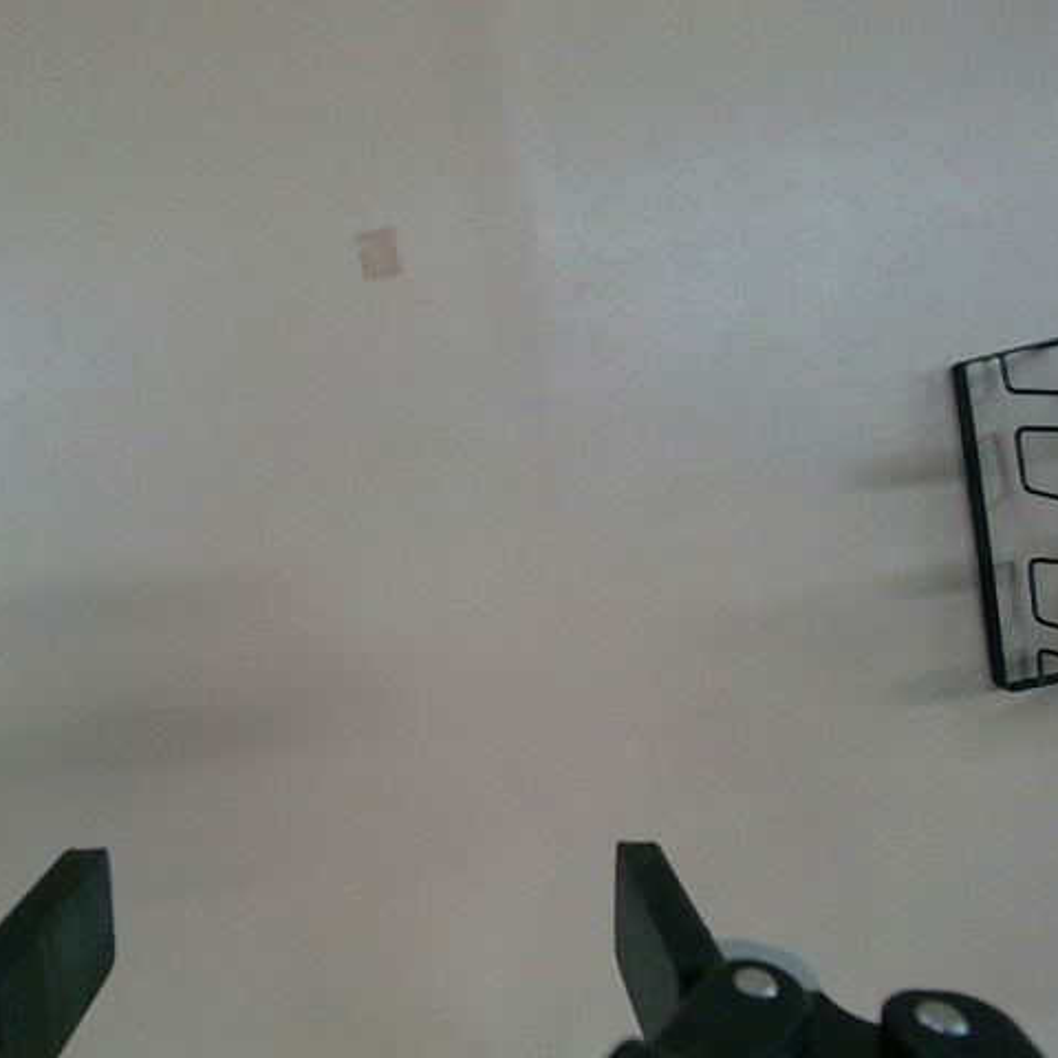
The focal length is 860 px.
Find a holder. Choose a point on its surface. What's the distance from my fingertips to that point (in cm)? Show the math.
Where the fingertips would meet: at (367, 861), depth ≈ 16.4 cm
Holder: at (1034, 530), depth ≈ 56.8 cm
Forward = object depth − fingertip depth = 56.8 − 16.4 = 40.4 cm
Right of the fingertips ≈ 42.2 cm
Down from the fingertips ≈ -6.8 cm
Total distance = √(forward² + right² + down²) = √(40.4² + 42.2² + (-6.8)²) = 58.8 cm
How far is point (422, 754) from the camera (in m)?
0.590
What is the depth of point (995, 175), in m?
0.532
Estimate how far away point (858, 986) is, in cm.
61.9
